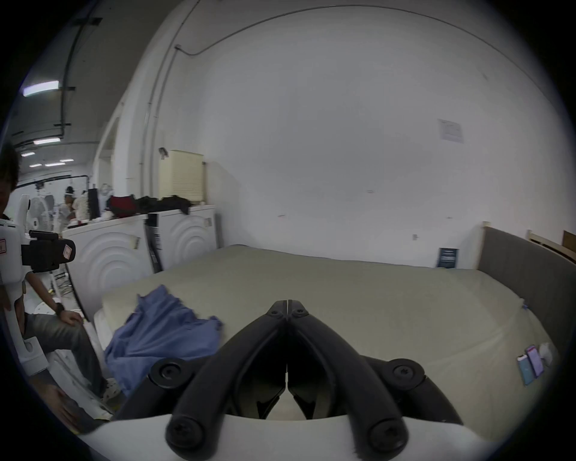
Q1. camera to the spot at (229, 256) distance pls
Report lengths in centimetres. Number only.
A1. 114.1

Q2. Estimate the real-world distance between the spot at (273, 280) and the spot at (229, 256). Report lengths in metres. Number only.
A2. 0.458

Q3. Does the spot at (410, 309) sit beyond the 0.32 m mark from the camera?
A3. yes

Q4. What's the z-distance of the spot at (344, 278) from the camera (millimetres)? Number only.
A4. 845

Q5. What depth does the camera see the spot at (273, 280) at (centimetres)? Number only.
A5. 83.4

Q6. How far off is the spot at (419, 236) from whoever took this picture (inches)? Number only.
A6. 37.4

